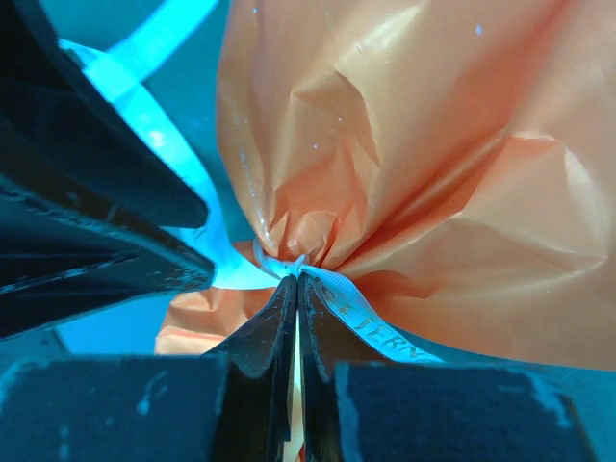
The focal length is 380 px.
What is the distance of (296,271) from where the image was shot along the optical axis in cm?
14.8

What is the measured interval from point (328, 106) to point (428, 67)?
0.039 m

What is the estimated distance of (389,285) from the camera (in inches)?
6.65

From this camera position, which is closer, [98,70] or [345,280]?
[345,280]

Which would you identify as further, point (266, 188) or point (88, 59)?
point (88, 59)

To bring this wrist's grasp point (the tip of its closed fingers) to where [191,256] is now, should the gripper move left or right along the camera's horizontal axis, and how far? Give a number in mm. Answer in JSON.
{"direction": "left", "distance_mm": 39}

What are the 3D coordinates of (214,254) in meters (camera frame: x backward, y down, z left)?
(-0.189, 0.010, 0.047)

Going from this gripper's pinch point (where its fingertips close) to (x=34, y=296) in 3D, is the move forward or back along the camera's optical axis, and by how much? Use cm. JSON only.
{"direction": "back", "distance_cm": 2.7}

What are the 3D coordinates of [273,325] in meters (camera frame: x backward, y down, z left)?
(-0.094, 0.023, 0.008)

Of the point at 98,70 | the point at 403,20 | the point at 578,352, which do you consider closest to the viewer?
the point at 403,20

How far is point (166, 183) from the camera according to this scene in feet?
0.506

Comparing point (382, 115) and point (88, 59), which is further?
point (88, 59)

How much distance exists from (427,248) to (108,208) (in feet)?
0.388

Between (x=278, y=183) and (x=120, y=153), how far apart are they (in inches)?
2.35

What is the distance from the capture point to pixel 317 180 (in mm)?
152

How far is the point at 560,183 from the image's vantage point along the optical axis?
144 millimetres

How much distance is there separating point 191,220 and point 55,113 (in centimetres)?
6.8

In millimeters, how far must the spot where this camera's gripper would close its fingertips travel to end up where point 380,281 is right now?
41

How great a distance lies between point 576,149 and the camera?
0.144 metres

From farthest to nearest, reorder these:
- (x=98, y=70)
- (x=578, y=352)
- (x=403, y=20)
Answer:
(x=98, y=70), (x=578, y=352), (x=403, y=20)

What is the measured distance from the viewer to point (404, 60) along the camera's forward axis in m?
0.137

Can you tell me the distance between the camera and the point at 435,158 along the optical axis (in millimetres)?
153

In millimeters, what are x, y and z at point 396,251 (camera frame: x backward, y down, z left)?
(-155, 7, -36)

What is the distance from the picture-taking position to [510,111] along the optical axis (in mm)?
155

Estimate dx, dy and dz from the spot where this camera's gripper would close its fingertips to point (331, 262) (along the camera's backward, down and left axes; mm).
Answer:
(-3, -9, -13)

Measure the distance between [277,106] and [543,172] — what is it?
0.106 metres

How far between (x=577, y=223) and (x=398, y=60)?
3.61 inches
